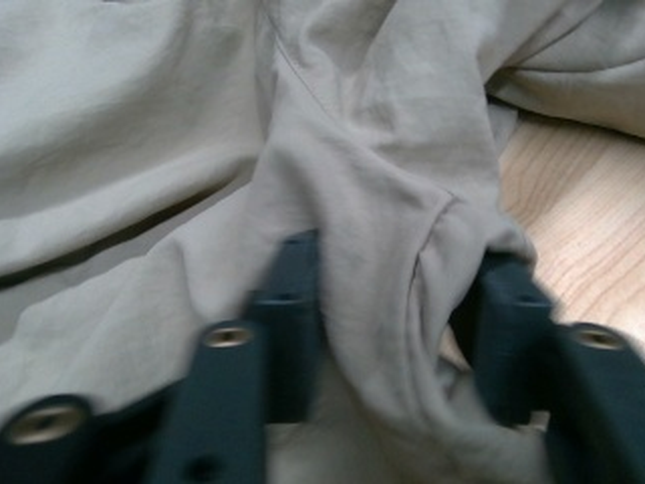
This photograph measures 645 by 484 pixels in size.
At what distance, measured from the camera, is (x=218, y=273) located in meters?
0.129

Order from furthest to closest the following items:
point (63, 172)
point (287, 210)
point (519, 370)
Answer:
point (63, 172) → point (287, 210) → point (519, 370)

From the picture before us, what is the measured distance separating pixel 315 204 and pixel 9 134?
11.8 cm

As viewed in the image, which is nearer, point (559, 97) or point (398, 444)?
point (398, 444)

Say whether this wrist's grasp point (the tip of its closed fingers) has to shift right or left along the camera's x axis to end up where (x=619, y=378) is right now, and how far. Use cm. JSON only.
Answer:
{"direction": "right", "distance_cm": 2.7}

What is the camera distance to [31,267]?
14.9cm

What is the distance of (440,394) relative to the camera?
3.18 inches

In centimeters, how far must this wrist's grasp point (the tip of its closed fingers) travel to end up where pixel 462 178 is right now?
3.1

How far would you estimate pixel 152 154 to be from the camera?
16.4 cm

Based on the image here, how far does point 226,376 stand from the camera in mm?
63

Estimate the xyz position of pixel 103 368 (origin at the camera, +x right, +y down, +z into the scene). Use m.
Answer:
(-0.056, 0.032, 0.114)

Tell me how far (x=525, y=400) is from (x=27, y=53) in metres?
0.199

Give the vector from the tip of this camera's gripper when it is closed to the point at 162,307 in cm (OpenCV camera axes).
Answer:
(-6.1, 1.2, 1.5)

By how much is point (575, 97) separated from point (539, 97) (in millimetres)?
14

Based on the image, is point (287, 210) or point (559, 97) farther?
point (559, 97)

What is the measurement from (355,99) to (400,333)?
0.076 meters

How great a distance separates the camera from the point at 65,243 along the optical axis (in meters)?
0.143

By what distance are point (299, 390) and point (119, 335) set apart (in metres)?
0.066

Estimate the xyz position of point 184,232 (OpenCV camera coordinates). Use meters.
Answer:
(-0.044, -0.003, 0.141)

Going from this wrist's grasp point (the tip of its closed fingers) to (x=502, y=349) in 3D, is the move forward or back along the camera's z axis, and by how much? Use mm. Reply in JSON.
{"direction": "back", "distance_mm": 37}

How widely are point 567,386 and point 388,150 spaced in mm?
71

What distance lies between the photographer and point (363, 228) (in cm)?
9.3

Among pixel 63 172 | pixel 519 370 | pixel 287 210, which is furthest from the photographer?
pixel 63 172

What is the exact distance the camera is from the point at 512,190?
6.46 inches

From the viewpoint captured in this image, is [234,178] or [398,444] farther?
[234,178]

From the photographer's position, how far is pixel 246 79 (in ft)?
0.553

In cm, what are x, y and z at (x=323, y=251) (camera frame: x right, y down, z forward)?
(0.0, 0.2, 9.5)
